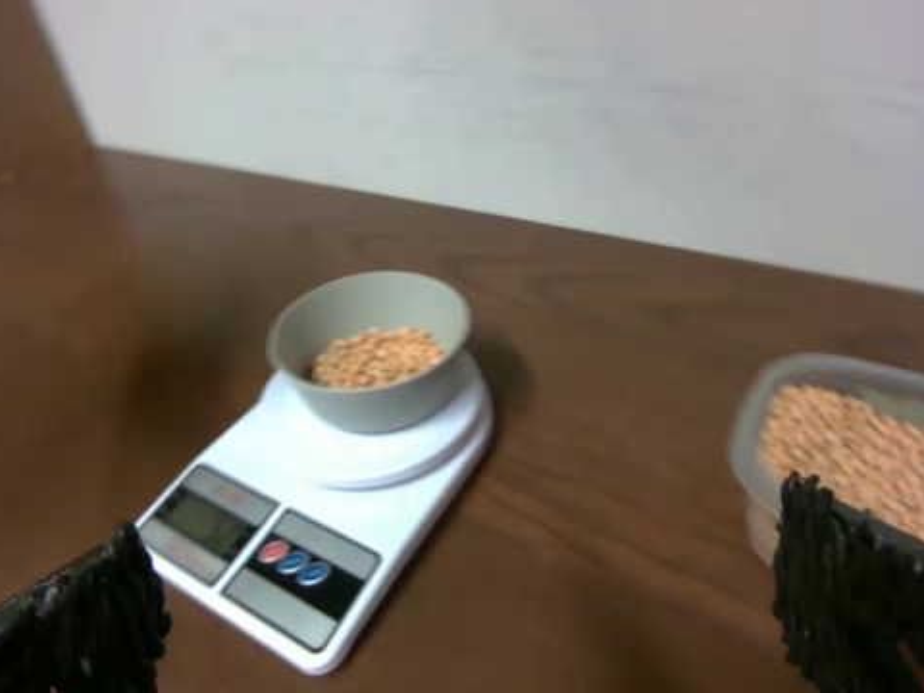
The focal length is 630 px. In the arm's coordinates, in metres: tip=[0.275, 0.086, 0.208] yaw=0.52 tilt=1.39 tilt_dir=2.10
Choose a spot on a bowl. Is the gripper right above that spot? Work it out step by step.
Bowl: pixel (376, 299)
Where the gripper would land: below the image
Error right in the image: about -0.055 m
Error up in the image: about 0.312 m
Image right, in the arm's axes = (cos(yaw), sin(yaw)) = (cos(0.52), sin(0.52)) = (0.868, 0.497)
Image up, in the arm's axes = (-sin(yaw), cos(yaw)) = (-0.497, 0.868)
Move = error right * image right + error up * image up = -0.055 * (0.868, 0.497) + 0.312 * (-0.497, 0.868) = (-0.203, 0.243) m
New position = tip + move = (0.275, 0.086) + (-0.203, 0.243) = (0.072, 0.329) m
Distance to move = sqrt((-0.203)^2 + 0.243^2) = 0.317 m
Lined up (within 0.02 m)? 0.317 >= 0.02, so no
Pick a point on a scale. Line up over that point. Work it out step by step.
Scale: pixel (285, 528)
Where the gripper would land: below the image
Error right in the image: about -0.100 m
Error up in the image: about 0.168 m
Image right, in the arm's axes = (cos(yaw), sin(yaw)) = (cos(0.52), sin(0.52)) = (0.868, 0.497)
Image up, in the arm's axes = (-sin(yaw), cos(yaw)) = (-0.497, 0.868)
Move = error right * image right + error up * image up = -0.100 * (0.868, 0.497) + 0.168 * (-0.497, 0.868) = (-0.170, 0.096) m
New position = tip + move = (0.275, 0.086) + (-0.170, 0.096) = (0.105, 0.182) m
Distance to move = sqrt((-0.170)^2 + 0.096^2) = 0.195 m
Lined up before the move (within 0.02 m)? 0.195 >= 0.02, so no
